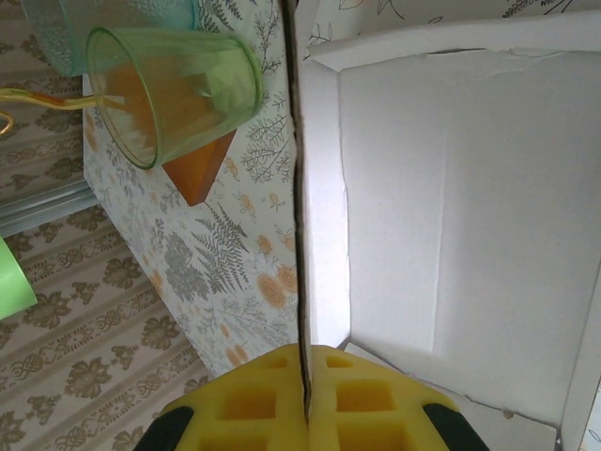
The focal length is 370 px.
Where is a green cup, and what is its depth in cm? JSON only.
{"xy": [174, 89], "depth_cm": 20.4}
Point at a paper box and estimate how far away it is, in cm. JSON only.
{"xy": [454, 135], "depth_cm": 17.8}
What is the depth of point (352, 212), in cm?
23.6
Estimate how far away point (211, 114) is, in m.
0.229
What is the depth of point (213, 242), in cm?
42.1
